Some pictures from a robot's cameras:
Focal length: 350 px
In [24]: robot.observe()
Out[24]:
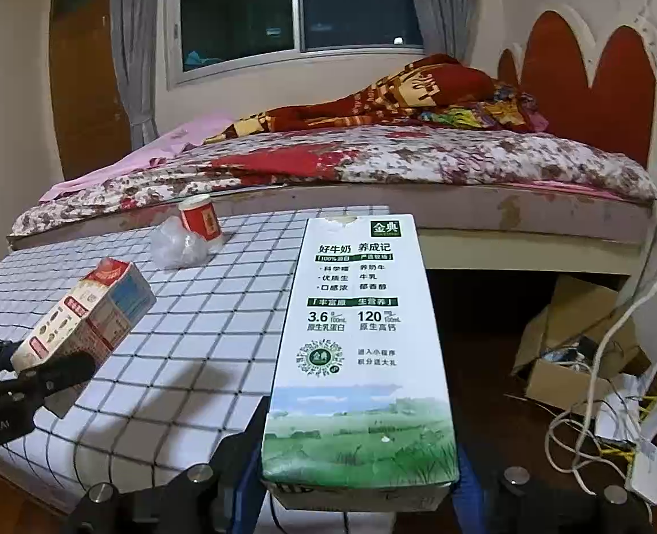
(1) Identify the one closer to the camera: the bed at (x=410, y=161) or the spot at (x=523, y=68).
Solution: The bed at (x=410, y=161).
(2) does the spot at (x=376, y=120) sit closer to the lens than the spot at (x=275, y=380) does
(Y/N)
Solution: N.
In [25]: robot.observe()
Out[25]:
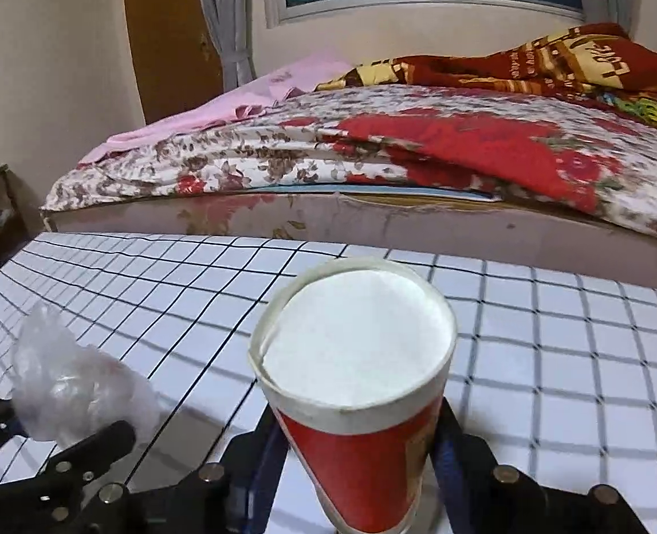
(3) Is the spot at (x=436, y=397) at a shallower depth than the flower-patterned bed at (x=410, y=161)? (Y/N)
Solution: Y.
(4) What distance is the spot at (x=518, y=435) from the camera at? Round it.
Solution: 0.16 meters.
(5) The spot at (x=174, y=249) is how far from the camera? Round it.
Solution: 0.42 meters.
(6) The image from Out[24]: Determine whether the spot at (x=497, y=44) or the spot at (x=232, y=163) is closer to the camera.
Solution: The spot at (x=232, y=163).
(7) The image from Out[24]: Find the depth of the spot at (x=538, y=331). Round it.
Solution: 0.80 meters.
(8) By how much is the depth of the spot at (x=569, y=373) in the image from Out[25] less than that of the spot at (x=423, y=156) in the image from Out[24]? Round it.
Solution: 0.50 meters.
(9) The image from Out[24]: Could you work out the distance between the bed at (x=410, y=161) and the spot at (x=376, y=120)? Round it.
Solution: 0.85 meters.
